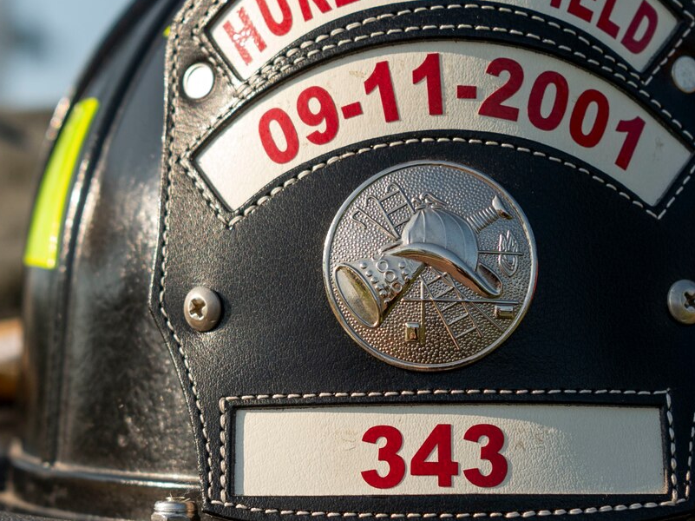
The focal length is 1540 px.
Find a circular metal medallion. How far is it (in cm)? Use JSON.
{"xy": [429, 265], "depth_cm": 39.2}
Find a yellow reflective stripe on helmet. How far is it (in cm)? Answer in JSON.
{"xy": [55, 187], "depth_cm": 47.3}
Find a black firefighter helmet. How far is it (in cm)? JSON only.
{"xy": [436, 260], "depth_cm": 39.2}
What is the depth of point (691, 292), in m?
0.405
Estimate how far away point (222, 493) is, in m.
0.405
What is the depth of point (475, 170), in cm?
39.9
